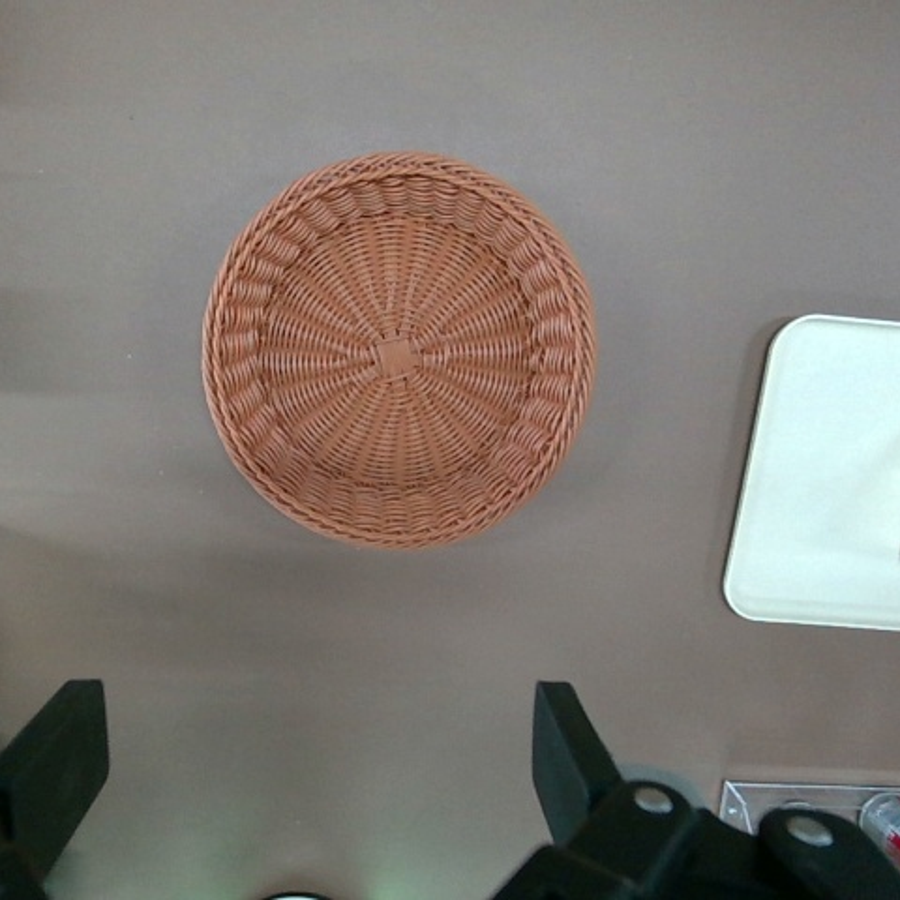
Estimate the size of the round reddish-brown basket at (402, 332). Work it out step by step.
Real span: about 29.0 cm
Opposite edges: (399, 154), (399, 546)
Span in the image = 546 - 154 = 392 px
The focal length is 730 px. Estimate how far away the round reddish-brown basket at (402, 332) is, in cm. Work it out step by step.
Distance = focal length * real span / span in the image = 730 * 29.0 / 392 = 54.0 cm
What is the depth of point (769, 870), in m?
0.09
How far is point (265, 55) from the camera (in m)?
0.55
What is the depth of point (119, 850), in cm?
69.3
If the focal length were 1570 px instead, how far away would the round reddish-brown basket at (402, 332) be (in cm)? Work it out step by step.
Distance = focal length * real span / span in the image = 1570 * 29.0 / 392 = 116.1 cm
